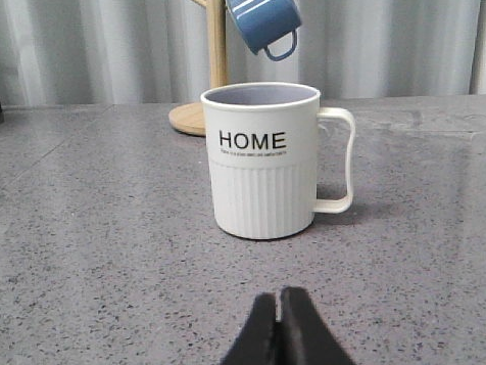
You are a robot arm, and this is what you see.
[request] Which of the cup seen at (x=260, y=125) or the handle seen at (x=335, y=207) sits with a smaller gap to the image's upper border?
[reply] the cup
[request] Which side of the handle seen at (x=335, y=207) needs a block so the cup seen at (x=260, y=125) can't slide sideways into it, right or left, from the camera's view?
[reply] left
[request] Sweeping your eyes across the image from left to right, which do you reach first, the cup seen at (x=260, y=125) or the handle seen at (x=335, y=207)?
[reply] the cup
